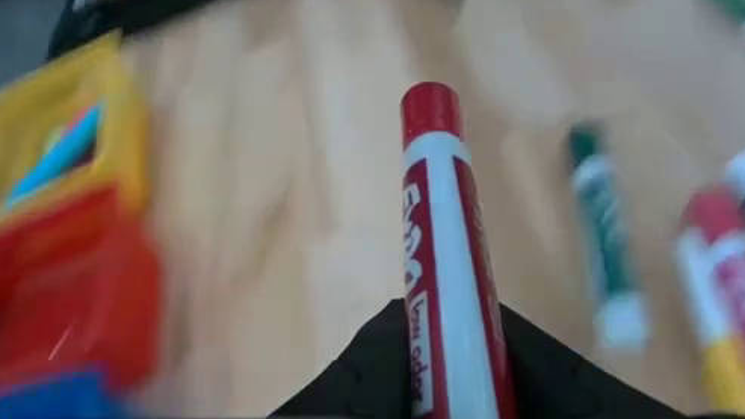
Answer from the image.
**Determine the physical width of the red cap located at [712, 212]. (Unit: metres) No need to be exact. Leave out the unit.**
0.02

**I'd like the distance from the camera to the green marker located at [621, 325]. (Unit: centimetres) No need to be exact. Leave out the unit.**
20

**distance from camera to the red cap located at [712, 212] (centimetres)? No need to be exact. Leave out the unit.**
21

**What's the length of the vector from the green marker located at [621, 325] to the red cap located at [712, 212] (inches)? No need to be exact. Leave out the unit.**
3

